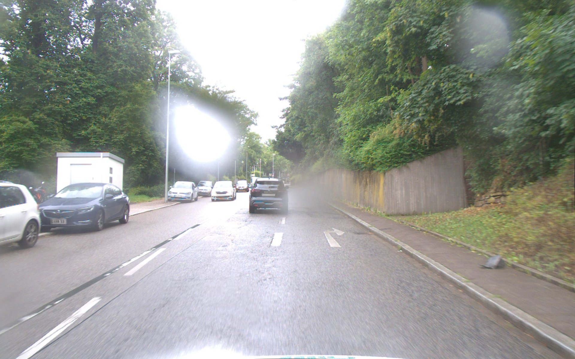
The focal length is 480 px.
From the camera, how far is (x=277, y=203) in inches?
851

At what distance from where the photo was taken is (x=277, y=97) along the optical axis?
255 ft

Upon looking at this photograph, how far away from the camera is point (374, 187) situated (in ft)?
72.8

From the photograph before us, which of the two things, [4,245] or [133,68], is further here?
[133,68]

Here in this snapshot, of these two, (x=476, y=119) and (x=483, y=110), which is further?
(x=476, y=119)

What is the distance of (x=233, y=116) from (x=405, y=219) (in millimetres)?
63328

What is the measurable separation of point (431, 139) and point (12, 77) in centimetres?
2730

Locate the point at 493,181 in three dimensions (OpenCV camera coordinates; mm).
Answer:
(6451, 159, 15513)

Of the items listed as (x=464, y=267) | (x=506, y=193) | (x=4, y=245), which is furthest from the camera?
(x=506, y=193)

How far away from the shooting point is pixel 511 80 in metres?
13.0

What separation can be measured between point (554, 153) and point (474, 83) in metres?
3.49

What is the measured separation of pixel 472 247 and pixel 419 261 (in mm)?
1339

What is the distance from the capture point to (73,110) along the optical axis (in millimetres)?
35590

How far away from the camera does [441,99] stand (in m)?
15.1

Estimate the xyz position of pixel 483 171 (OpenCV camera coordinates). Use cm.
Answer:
(665, -17, 1681)

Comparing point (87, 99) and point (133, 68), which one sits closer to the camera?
point (87, 99)

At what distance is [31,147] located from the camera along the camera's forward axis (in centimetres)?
3239

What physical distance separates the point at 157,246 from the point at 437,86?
9635 mm

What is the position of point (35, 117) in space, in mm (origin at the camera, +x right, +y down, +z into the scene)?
(-17526, -3854, 33019)

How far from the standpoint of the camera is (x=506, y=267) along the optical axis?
804 centimetres

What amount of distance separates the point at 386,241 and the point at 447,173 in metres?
8.25

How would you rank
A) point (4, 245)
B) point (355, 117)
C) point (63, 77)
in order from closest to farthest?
point (4, 245) < point (355, 117) < point (63, 77)

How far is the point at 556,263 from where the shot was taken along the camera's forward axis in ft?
23.0
